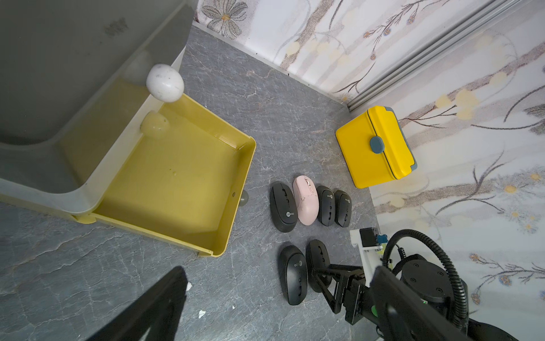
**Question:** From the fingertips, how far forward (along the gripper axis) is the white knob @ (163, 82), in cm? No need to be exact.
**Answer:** The white knob @ (163, 82) is 10 cm ahead.

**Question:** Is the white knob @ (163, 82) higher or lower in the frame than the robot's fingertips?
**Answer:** In the frame, the white knob @ (163, 82) appears higher than the robot's fingertips.

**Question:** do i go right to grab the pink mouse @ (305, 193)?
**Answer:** yes

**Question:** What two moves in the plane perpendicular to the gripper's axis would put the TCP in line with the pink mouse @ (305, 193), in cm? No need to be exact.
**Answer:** It's 7 cm right and 16 cm down in the gripper's frame.

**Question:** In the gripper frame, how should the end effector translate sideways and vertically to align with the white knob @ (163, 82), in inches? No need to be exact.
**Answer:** The in-plane displacement from the gripper axis to the white knob @ (163, 82) amounts to 4 in left and 3 in up.

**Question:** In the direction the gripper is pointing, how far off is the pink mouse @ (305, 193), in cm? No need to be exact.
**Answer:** Roughly 30 cm ahead of the tips.

